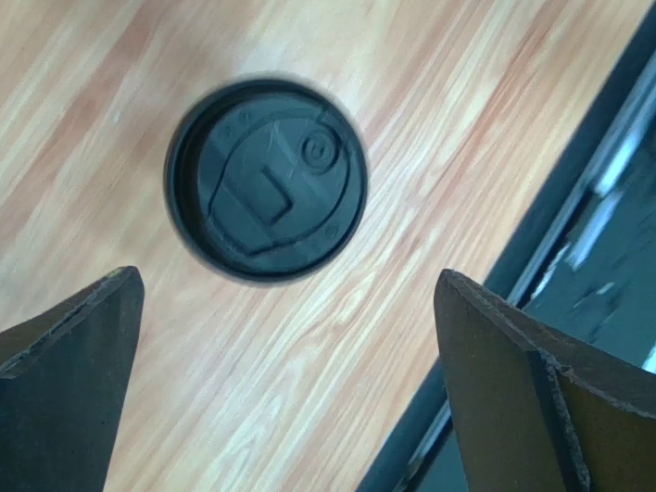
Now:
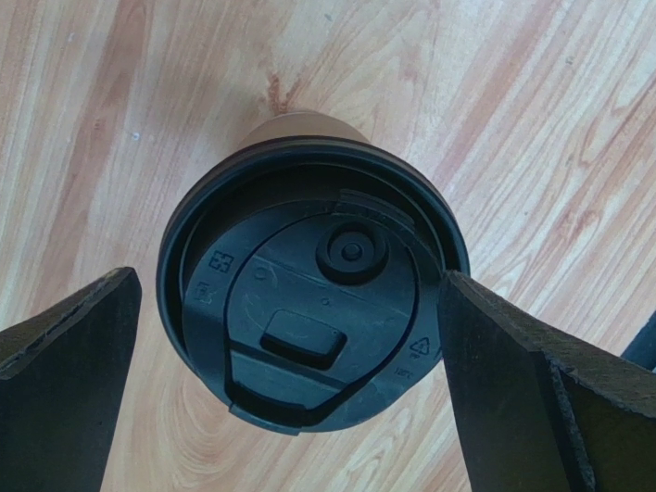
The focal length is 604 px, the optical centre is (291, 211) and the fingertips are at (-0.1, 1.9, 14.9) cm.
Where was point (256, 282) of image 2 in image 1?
[258, 142]
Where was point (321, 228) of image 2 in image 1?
[303, 123]
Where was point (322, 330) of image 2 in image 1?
[279, 195]
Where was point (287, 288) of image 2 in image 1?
[273, 155]
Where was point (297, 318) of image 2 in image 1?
[268, 181]
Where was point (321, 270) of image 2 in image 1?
[296, 154]
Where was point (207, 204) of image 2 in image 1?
[211, 107]
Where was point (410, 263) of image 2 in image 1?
[347, 168]
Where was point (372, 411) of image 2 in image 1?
[287, 265]
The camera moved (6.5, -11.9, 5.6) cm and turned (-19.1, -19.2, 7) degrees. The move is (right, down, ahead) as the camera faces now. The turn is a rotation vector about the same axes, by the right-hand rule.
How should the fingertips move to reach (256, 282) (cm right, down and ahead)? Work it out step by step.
In image 1: (258, 142)
Lens distortion: small
With the camera's turn undone = (258, 142) rotated by (19.1, 19.2, -7) degrees = (451, -96)
Disparity in y = -96 - 282 = -378 px
Pixels from centre = -96 - 211 = -307 px
Depth = (focal length * move down - pixels from centre * move ahead) / disparity = (604 * (-11.9) - (-307) * 5.6) / (-378) = (-7187.6 - (-1719.2)) / (-378) = -5468.4 / (-378) = 14.5 cm
Right of the camera = (x - centre x) * depth / focal length = (256 - 291) * 14.5 / 604 = -0.8 cm
Down from the camera = (y - centre y) * depth / focal length = (282 - 211) * 14.5 / 604 = 1.7 cm
From the fingertips = (right, down, depth) - fingertips = (-0.8, 1.7, 14.5) - (-0.1, 1.9, 14.9) = (-0.7, -0.2, -0.4) cm
Is that point where the fingertips would close? yes
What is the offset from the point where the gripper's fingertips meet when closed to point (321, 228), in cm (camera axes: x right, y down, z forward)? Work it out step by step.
In image 1: (303, 123)
Lens distortion: small
With the camera's turn undone = (303, 123) rotated by (19.1, 19.2, -7) degrees = (504, -133)
Disparity in y = -133 - 228 = -361 px
Pixels from centre = -133 - 211 = -344 px
Depth = (focal length * move down - pixels from centre * move ahead) / disparity = (604 * (-11.9) - (-344) * 5.6) / (-361) = (-7187.6 - (-1926.4)) / (-361) = -5261.2 / (-361) = 14.6 cm
Right of the camera = (x - centre x) * depth / focal length = (321 - 291) * 14.6 / 604 = 0.7 cm
Down from the camera = (y - centre y) * depth / focal length = (228 - 211) * 14.6 / 604 = 0.4 cm
From the fingertips = (right, down, depth) - fingertips = (0.7, 0.4, 14.6) - (-0.1, 1.9, 14.9) = (0.8, -1.5, -0.3) cm
Is that point where the fingertips would close? maybe
